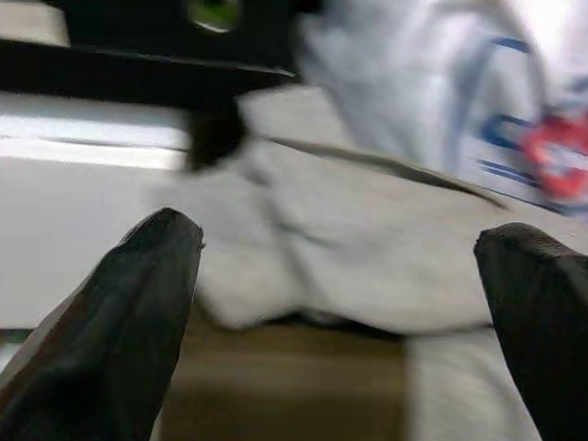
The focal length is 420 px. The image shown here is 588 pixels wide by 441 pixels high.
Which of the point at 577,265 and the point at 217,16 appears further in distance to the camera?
the point at 217,16

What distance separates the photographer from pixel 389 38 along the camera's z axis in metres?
0.276

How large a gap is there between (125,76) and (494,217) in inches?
8.86

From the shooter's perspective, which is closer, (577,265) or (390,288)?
(577,265)

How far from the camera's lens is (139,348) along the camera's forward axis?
0.218 feet

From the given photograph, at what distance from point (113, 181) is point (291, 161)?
0.134 meters

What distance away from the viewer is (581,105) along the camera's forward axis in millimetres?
253

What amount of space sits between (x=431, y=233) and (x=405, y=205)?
0.018 meters

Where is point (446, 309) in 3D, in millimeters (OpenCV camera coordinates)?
(69, 40, 189)

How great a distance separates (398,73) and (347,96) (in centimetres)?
3.7

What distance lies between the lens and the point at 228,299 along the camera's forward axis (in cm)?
18.3

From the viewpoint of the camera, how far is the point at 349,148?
0.748ft

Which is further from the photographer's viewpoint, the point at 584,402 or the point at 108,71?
the point at 108,71

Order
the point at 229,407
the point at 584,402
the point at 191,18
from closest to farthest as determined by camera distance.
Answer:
the point at 584,402, the point at 229,407, the point at 191,18

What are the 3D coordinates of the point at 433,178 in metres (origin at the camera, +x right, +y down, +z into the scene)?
(0.079, -0.024, 0.236)

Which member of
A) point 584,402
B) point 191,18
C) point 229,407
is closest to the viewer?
point 584,402

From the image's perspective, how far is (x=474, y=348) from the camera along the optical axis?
0.195 m

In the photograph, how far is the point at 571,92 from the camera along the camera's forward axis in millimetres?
249

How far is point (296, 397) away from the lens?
17.9 centimetres

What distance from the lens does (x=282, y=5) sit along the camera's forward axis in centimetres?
24.1

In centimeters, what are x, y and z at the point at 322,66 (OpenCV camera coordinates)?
(2.2, -11.7, 31.6)

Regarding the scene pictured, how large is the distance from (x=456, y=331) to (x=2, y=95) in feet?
0.927

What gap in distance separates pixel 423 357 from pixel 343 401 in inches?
1.68
